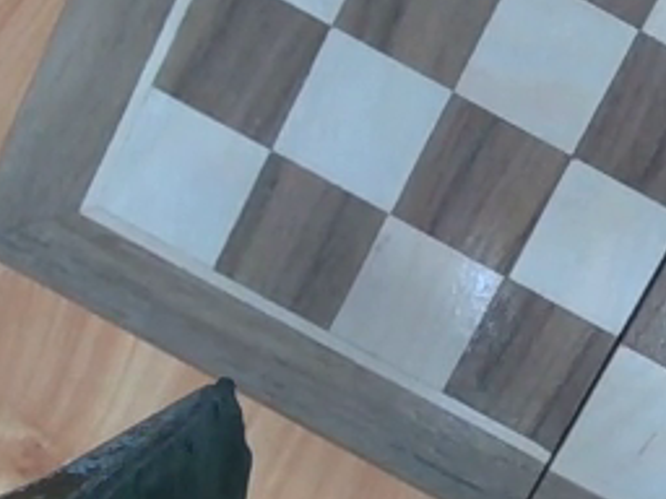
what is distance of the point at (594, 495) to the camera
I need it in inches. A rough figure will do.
10in
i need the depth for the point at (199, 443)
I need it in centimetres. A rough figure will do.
13cm
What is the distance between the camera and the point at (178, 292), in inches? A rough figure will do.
11in
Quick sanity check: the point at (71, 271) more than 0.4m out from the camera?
no
